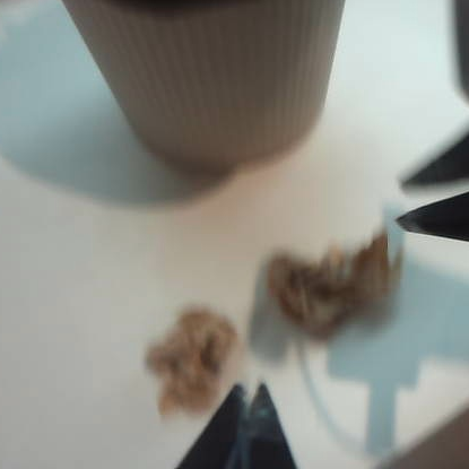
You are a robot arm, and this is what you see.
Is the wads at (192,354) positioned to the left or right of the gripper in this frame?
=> left
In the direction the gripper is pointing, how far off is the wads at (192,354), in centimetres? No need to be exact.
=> 18 cm
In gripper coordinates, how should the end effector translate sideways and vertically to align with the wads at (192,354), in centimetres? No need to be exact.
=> 6 cm to the left, 17 cm down
